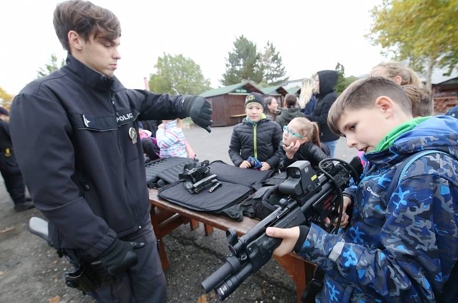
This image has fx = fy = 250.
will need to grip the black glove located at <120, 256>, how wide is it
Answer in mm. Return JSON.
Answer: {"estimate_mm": 92}
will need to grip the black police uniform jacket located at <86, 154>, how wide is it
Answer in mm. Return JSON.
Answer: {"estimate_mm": 537}
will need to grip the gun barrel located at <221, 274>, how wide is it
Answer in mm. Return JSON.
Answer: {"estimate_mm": 25}
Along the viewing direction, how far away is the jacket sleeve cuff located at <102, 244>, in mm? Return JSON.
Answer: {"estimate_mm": 757}
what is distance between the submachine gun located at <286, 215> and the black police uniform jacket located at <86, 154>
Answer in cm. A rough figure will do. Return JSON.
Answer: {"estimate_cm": 62}
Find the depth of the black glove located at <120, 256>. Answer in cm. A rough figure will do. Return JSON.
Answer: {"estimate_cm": 80}
